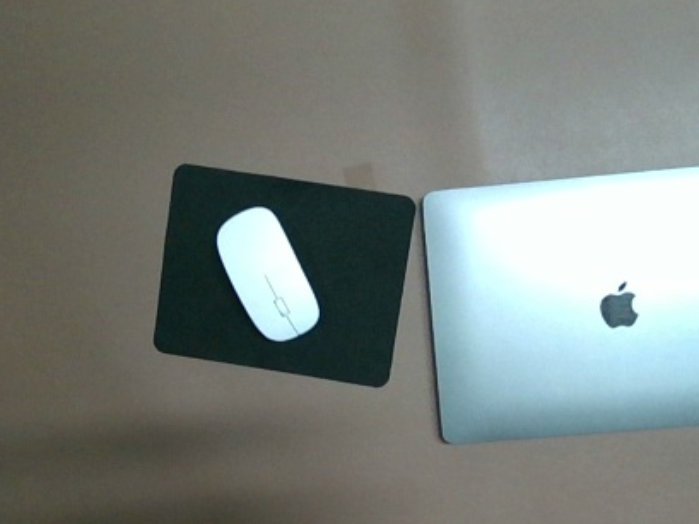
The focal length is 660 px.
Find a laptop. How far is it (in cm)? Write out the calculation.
Pixel: (631, 301)
Edges: (610, 176), (630, 429)
Apparent size = √((630 − 610)² + (429 − 176)²) = 254 px
Actual size ≈ 20.9 cm
Distance from the camera = focal length × actual size ÷ apparent size = 660 × 20.9 ÷ 254 = 54.3 cm
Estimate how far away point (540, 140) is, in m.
0.537
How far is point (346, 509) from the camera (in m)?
0.576
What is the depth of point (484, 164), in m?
0.541
